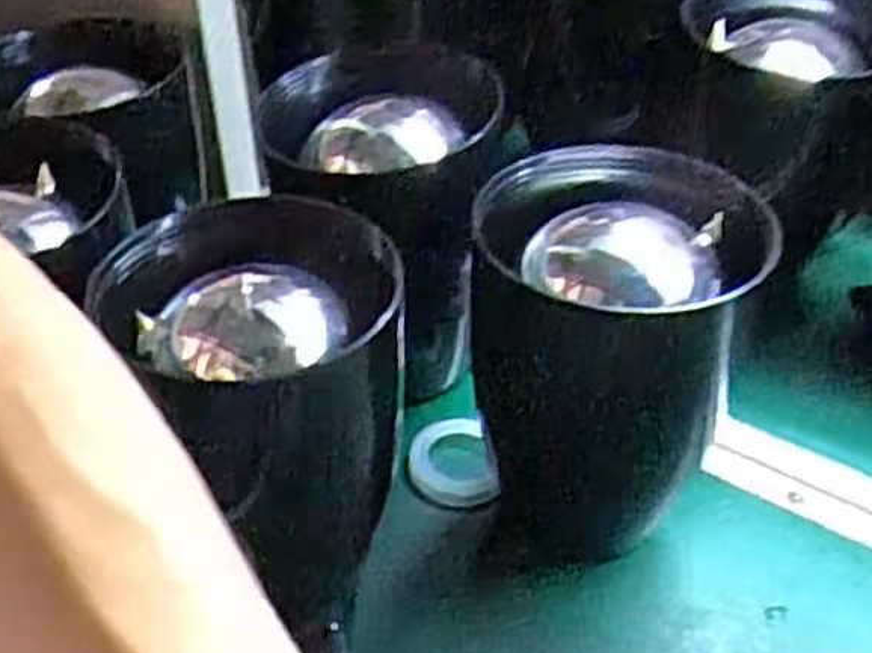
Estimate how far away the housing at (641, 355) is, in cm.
51.8
